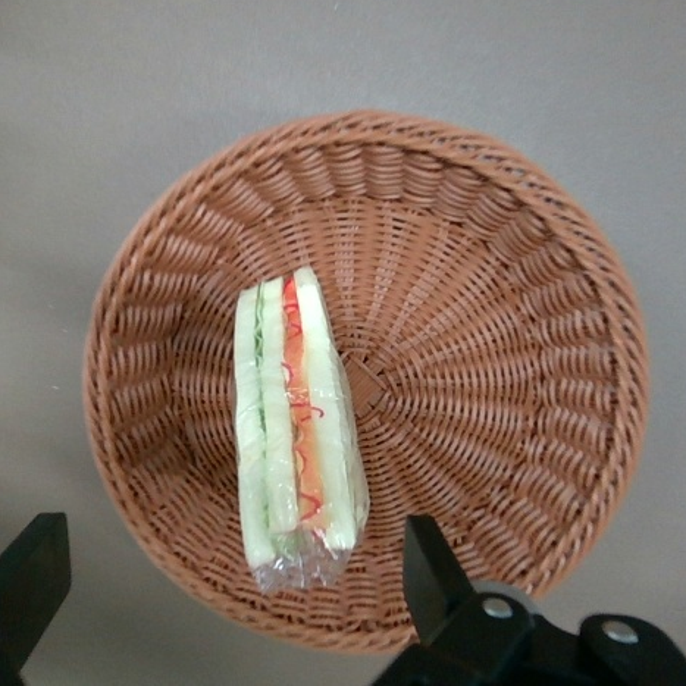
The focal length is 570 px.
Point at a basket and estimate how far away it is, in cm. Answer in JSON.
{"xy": [513, 348], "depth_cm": 32.5}
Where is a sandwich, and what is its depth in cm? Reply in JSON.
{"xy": [297, 428], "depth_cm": 26.0}
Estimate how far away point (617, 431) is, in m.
0.284
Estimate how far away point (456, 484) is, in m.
0.343
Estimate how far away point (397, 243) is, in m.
0.322
